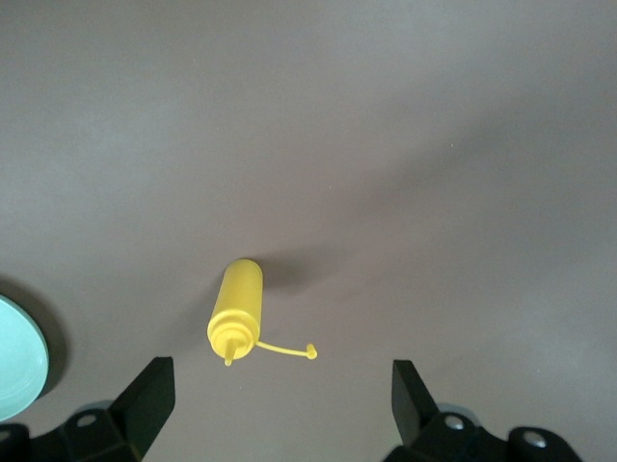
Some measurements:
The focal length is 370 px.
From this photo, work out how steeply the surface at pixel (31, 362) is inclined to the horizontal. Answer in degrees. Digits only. 20
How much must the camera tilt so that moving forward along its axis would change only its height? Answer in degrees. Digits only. 18
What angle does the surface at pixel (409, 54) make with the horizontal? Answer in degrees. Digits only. 0
